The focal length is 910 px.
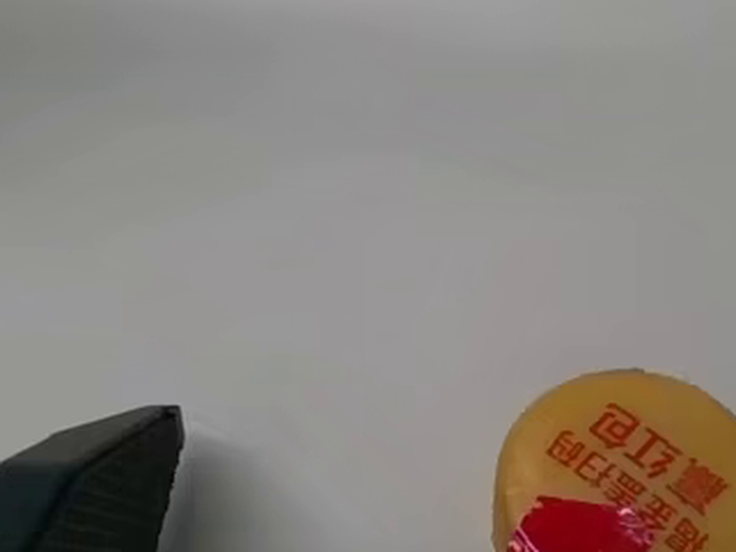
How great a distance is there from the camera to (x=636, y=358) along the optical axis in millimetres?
114

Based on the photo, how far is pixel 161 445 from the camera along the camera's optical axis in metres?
0.09

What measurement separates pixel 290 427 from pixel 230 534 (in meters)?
0.01

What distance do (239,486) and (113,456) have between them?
1.13 inches

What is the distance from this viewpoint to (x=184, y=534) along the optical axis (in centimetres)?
10.3

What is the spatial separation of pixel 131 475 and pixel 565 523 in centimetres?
4.2

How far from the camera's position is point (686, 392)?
0.306ft

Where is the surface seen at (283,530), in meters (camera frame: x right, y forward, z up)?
(-0.010, 0.102, -0.029)

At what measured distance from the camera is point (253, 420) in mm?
112

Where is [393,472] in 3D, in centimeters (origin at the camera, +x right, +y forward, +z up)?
(0.3, 10.6, -2.3)

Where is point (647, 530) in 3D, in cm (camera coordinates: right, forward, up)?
(2.7, 8.5, -2.5)

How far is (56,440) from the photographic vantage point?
8.3 centimetres

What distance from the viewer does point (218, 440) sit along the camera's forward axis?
11.1 cm

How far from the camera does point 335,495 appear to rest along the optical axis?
0.343ft

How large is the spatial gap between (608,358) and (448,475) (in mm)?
26

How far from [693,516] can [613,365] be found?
0.099 ft

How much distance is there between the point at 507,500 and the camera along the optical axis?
90 mm
